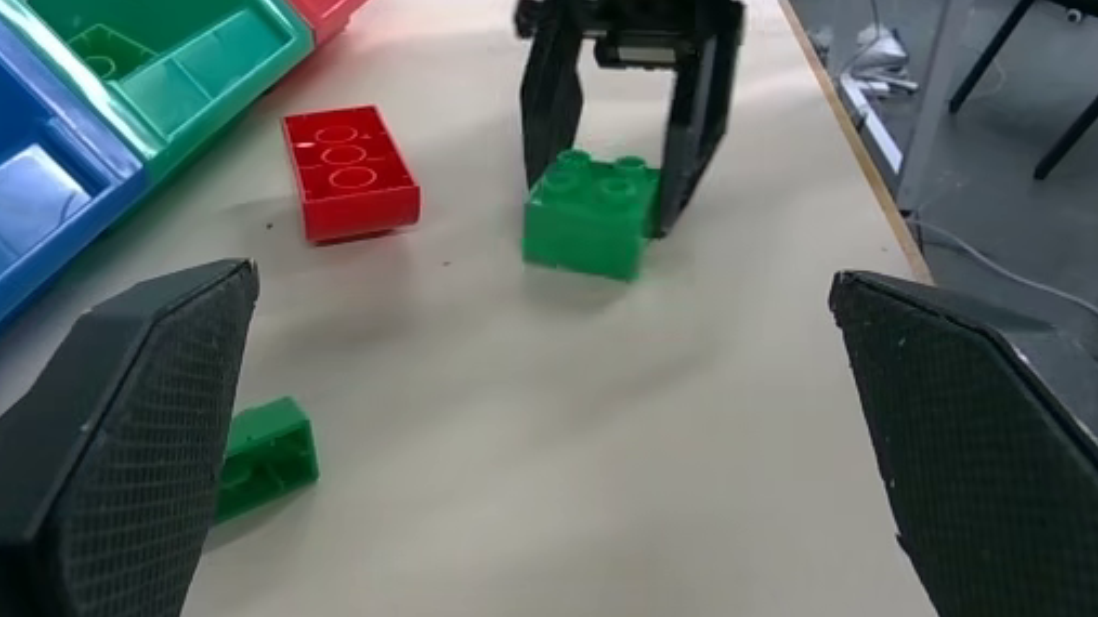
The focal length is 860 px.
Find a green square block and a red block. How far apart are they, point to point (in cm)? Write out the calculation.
Green square block: pixel (590, 206), depth ≈ 22.6 cm
Red block: pixel (360, 193), depth ≈ 22.8 cm
Gap across the image ≈ 6.1 cm
Depth gap = 22.8 - 22.6 = 0.2 cm
Straight-line distance = √(gap across the image² + depth gap²) = √(6.1² + 0.2²) = 6.1 cm
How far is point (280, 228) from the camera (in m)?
0.26
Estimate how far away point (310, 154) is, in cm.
26.4
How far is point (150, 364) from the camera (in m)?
0.07
